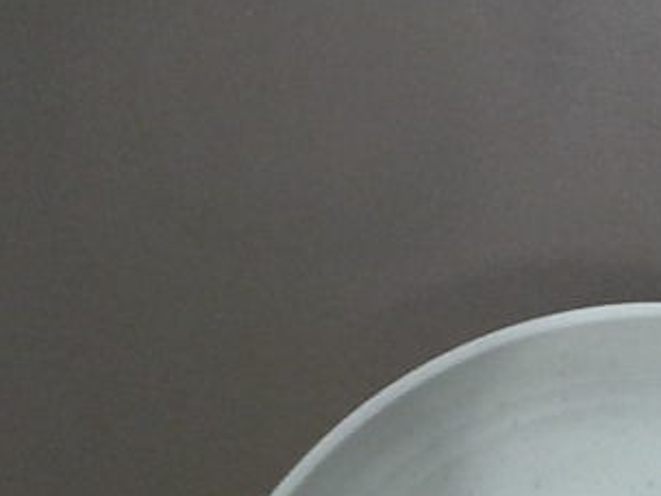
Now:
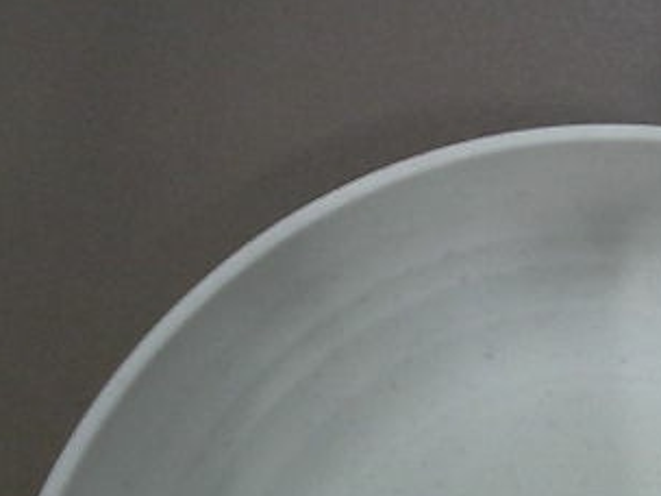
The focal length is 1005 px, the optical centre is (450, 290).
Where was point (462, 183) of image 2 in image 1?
[515, 352]
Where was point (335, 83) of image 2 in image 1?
[399, 247]
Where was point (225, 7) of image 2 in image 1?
[303, 184]
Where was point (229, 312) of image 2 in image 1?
[329, 470]
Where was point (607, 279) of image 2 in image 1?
[636, 416]
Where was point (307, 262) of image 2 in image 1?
[390, 423]
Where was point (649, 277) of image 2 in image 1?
out of view
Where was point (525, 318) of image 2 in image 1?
[568, 452]
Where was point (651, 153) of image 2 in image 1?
out of view
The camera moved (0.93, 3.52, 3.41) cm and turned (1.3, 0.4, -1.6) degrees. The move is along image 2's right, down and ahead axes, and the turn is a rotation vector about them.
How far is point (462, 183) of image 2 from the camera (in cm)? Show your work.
In image 1: (515, 352)
Lens distortion: small
Corrected for the turn = (515, 352) rotated by (-1.3, -0.4, 1.6) degrees = (506, 377)
Disparity in y = 377 - 183 = 194 px
Pixels from centre = 377 - 290 = 87 px
Depth = (focal length × move down - pixels from centre × move ahead) / disparity = (1005 × 3.52 - 87 × 3.41) / 194 = (3537.6 - 296.67) / 194 = 3240.93 / 194 = 16.7 cm
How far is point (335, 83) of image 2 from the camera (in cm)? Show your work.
In image 1: (399, 247)
Lens distortion: small
Corrected for the turn = (399, 247) rotated by (-1.3, -0.4, 1.6) degrees = (393, 268)
Disparity in y = 268 - 83 = 185 px
Pixels from centre = 268 - 290 = -22 px
Depth = (focal length × move down - pixels from centre × move ahead) / disparity = (1005 × 3.52 - (-22) × 3.41) / 185 = (3537.6 - (-75.02)) / 185 = 3612.62 / 185 = 19.5 cm
